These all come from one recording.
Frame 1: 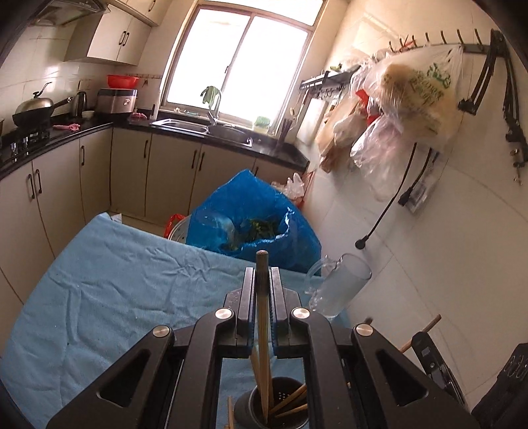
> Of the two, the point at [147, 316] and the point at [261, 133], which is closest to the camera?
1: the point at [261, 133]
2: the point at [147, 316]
2
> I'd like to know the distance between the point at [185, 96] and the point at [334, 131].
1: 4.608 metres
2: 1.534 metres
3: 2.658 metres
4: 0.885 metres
2
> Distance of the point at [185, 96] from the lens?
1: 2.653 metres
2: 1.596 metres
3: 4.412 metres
2
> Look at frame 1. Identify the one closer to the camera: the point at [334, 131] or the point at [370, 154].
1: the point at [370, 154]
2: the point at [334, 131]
1
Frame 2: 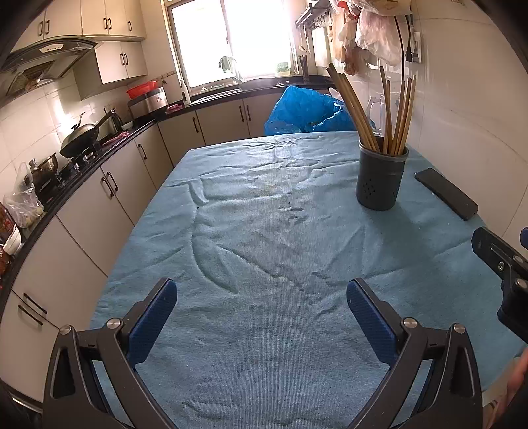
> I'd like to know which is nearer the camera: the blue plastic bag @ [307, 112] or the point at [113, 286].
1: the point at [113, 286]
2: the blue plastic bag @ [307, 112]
1
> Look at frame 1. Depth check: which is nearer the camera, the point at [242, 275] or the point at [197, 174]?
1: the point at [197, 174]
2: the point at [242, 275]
2
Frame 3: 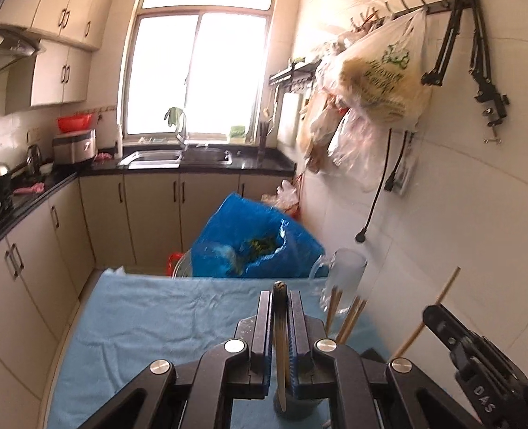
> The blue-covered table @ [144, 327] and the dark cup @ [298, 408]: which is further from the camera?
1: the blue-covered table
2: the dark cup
1
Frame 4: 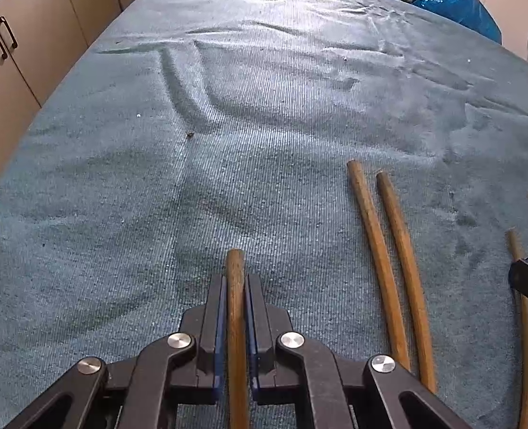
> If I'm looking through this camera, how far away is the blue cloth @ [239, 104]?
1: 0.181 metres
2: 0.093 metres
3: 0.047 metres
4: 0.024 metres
1
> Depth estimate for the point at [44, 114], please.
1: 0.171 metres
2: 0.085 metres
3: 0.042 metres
1
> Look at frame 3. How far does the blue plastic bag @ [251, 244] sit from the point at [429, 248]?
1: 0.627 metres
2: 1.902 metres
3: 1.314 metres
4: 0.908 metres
1
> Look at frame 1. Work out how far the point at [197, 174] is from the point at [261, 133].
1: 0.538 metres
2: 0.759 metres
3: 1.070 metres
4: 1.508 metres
2
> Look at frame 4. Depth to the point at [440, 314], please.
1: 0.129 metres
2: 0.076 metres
1
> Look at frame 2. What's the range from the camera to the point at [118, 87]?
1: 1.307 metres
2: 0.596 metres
1
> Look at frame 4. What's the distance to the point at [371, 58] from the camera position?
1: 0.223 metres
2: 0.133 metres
1
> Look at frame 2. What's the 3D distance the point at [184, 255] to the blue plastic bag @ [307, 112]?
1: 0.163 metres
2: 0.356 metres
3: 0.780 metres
3
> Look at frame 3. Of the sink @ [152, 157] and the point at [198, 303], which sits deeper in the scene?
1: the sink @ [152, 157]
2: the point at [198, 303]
1
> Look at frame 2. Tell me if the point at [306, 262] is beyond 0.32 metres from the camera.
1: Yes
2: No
2
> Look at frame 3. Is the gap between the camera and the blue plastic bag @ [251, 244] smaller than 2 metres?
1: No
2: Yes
2
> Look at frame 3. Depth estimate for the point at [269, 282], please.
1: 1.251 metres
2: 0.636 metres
2
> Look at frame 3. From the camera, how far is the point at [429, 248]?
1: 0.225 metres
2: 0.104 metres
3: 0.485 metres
3
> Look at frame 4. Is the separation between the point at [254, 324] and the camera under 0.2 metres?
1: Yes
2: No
1
